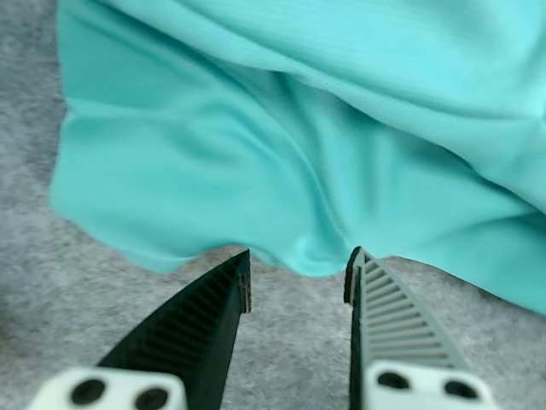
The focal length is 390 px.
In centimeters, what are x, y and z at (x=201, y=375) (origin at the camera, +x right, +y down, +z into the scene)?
(-1.3, 3.7, 8.2)

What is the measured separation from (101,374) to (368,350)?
54mm

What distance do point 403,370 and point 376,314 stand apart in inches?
0.74

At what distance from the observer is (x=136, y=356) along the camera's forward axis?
84 millimetres

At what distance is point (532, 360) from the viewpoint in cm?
20.5

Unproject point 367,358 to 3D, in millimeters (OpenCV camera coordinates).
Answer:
(21, 33, 81)

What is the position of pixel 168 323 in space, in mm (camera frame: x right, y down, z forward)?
(-24, 30, 95)

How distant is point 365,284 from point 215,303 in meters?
0.04

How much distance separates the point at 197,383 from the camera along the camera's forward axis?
80 millimetres

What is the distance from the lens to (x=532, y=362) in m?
0.20

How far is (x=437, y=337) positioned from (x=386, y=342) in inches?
0.44

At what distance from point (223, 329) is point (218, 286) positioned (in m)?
0.01

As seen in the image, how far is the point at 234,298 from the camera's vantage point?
0.11 m

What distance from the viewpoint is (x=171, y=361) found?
8.4 cm

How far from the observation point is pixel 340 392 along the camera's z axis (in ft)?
0.70

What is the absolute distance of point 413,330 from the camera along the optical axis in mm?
88

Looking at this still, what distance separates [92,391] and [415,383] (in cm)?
6.0

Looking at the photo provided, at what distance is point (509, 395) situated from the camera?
0.22m
